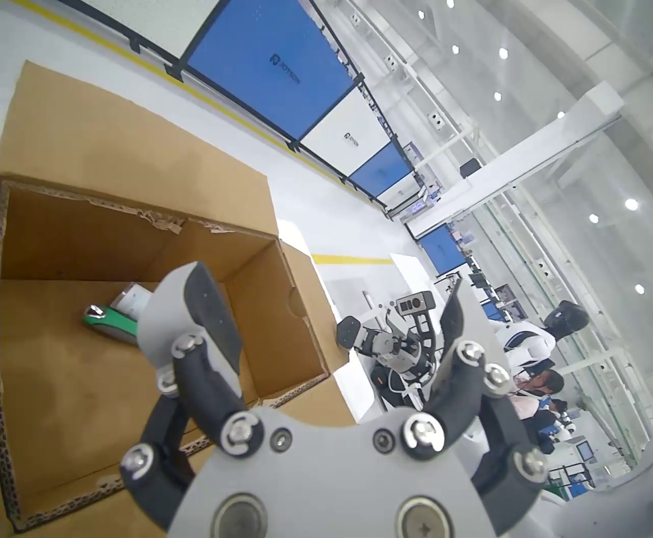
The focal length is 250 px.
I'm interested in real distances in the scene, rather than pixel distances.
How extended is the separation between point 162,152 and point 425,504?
36.4 cm

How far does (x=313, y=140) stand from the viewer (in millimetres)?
3239

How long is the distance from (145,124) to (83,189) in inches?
4.54

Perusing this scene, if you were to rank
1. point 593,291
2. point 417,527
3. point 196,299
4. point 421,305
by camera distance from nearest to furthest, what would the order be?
point 417,527 < point 196,299 < point 421,305 < point 593,291

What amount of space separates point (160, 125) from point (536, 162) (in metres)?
6.04

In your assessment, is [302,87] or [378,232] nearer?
[302,87]

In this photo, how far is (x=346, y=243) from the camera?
312.6 cm

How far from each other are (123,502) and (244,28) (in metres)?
2.72

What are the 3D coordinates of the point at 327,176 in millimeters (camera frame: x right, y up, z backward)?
(-78, 1512, -3928)

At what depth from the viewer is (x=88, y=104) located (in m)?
0.22

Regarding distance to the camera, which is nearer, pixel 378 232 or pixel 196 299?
pixel 196 299

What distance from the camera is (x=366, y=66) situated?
5252mm

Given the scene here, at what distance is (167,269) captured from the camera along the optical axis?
35.6cm

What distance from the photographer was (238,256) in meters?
0.40

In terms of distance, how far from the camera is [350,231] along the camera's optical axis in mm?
3471

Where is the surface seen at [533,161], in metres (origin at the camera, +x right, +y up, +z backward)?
(3.814, 2.054, -4.400)

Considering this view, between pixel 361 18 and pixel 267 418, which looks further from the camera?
pixel 361 18

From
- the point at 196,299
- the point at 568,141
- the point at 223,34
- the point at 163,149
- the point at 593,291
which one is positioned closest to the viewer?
the point at 196,299

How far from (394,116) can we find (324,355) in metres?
6.78

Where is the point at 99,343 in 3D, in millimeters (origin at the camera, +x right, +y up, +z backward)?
(-281, -90, -277)

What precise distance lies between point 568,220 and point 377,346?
22.948 ft

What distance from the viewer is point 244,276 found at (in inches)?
17.15

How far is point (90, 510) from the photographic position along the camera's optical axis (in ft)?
0.39
